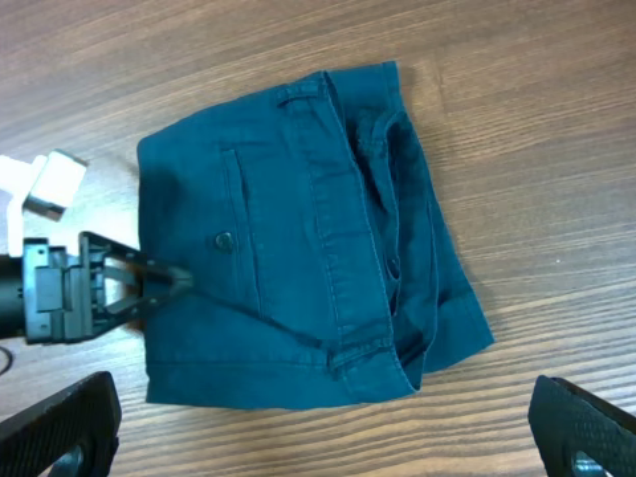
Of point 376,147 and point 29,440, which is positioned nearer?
point 29,440

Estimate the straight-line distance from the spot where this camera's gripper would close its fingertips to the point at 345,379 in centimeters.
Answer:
22.6

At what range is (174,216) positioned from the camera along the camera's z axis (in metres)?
0.35

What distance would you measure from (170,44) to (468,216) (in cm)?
32.4

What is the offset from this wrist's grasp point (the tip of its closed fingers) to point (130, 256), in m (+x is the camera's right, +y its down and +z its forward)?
(-0.124, -0.023, 0.185)

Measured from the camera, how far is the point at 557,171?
0.33m

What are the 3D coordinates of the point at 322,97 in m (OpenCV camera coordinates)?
(0.004, -0.107, 0.325)

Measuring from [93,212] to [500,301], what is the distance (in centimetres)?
37.6

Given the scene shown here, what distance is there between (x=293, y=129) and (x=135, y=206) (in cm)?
17.8

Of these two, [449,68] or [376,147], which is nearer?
[376,147]

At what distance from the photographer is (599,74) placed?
0.33 metres

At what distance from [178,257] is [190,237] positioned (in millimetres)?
19

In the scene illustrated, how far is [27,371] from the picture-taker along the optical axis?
0.41 meters

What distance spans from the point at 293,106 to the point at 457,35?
0.16 meters

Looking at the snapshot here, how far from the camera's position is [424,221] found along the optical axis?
0.33m

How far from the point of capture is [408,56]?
0.37 m

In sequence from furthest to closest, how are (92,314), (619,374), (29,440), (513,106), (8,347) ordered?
1. (8,347)
2. (513,106)
3. (619,374)
4. (92,314)
5. (29,440)

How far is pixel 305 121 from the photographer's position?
0.33 m

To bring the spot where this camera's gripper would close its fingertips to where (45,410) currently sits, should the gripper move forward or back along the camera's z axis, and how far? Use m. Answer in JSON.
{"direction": "back", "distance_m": 0.021}

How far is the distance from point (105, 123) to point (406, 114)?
0.29 m

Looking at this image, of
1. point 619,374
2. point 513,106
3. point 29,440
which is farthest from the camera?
point 513,106

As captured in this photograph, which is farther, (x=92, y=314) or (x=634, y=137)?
(x=634, y=137)

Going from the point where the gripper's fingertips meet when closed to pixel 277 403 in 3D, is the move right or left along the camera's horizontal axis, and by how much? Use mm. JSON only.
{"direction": "left", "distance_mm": 34}

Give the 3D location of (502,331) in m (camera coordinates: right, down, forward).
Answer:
(0.144, 0.073, 0.329)

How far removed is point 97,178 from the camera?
1.381 ft

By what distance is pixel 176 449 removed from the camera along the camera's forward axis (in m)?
0.38

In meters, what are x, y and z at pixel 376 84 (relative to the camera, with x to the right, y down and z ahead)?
(0.049, -0.128, 0.354)
